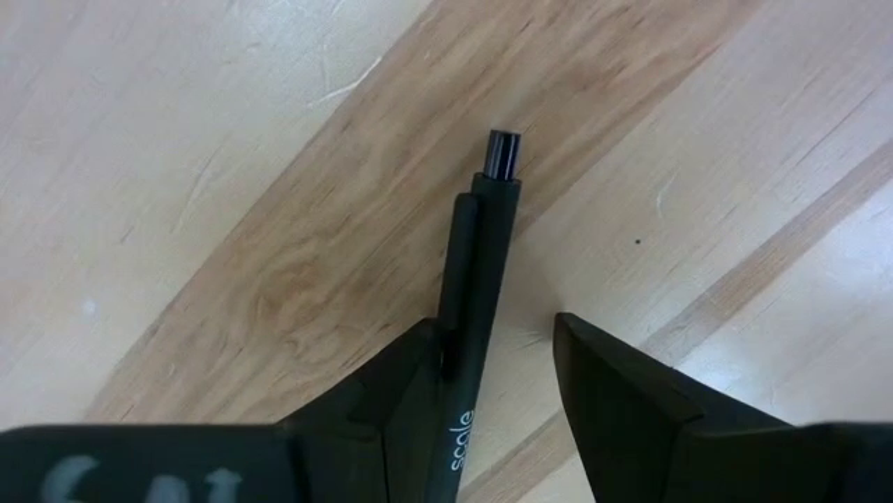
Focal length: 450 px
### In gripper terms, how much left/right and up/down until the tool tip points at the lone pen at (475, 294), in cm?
0.5 centimetres to the left; 1.6 centimetres up.

